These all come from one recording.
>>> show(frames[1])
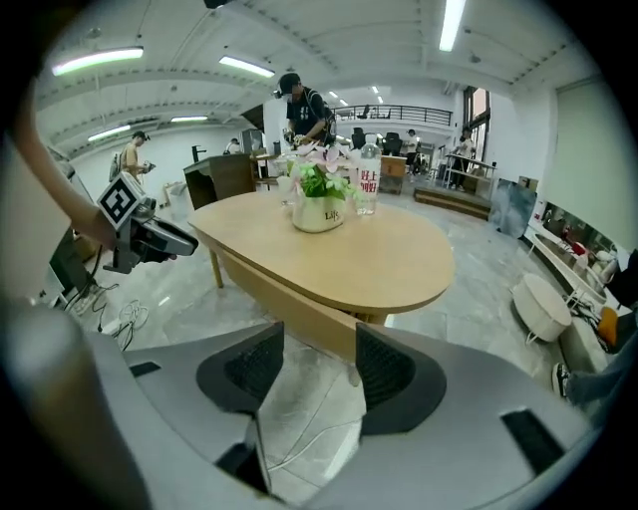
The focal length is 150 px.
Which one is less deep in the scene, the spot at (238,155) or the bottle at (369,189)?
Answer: The bottle at (369,189).
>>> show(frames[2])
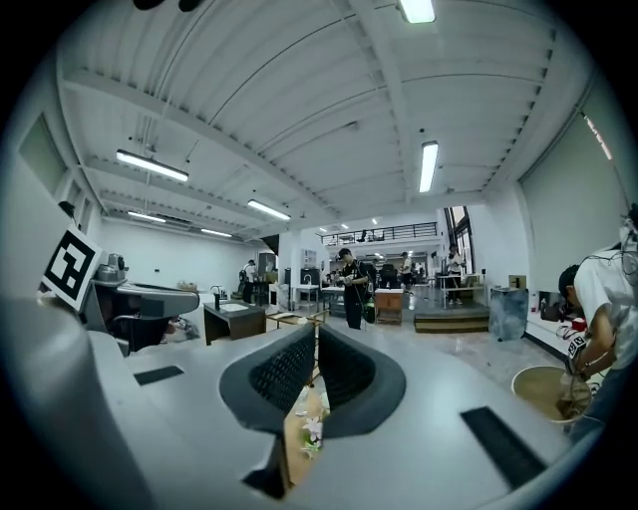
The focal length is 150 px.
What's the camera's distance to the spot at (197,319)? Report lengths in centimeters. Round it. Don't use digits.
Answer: Two hundred ten centimetres.
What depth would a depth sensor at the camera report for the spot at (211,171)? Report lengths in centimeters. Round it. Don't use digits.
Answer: Two hundred one centimetres.
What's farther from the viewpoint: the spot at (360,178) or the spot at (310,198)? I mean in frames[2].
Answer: The spot at (310,198).
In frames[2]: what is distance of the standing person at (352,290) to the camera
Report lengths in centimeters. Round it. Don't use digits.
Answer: Two hundred three centimetres.
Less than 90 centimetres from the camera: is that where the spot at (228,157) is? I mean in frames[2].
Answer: No.
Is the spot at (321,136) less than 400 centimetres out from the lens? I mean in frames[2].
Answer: Yes.
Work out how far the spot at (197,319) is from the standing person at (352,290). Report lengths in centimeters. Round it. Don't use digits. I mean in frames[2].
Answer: Two hundred seventy centimetres.
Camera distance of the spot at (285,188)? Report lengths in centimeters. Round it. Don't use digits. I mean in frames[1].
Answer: Forty-nine centimetres.
